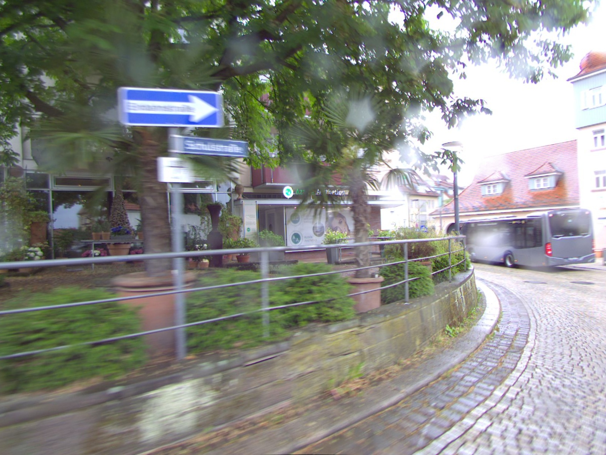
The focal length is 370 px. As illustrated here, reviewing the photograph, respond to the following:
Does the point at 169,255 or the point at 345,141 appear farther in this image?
the point at 169,255

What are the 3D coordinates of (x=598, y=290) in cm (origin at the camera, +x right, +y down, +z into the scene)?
(943, 192, 1172)

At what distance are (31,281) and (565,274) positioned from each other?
65.6 ft

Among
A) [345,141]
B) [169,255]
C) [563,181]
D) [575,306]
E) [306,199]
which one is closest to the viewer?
[306,199]

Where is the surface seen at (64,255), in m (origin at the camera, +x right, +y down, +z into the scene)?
(-7.74, 0.88, 12.23)

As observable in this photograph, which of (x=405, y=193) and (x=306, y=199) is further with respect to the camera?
(x=405, y=193)

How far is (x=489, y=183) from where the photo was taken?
38.0 metres

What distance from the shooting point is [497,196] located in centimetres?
3696

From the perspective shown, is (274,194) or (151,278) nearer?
(151,278)

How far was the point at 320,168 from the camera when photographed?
4.84 m

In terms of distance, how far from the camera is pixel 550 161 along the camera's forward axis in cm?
3514

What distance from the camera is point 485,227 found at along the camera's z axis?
27268 millimetres

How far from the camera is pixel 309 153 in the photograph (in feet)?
16.9

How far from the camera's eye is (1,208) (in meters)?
9.28

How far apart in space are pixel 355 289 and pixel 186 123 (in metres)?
2.83

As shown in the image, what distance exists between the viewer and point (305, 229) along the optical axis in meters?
17.2

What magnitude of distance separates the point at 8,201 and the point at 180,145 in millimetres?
7279

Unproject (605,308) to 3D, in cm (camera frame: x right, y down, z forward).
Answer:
(702, 179, 855)

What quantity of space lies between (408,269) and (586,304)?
252 inches

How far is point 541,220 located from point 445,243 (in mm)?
15023

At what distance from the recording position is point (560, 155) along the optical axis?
34847 millimetres

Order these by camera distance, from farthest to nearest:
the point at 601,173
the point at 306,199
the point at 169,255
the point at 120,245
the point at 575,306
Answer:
the point at 601,173 → the point at 120,245 → the point at 575,306 → the point at 169,255 → the point at 306,199

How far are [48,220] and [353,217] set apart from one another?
11.1m
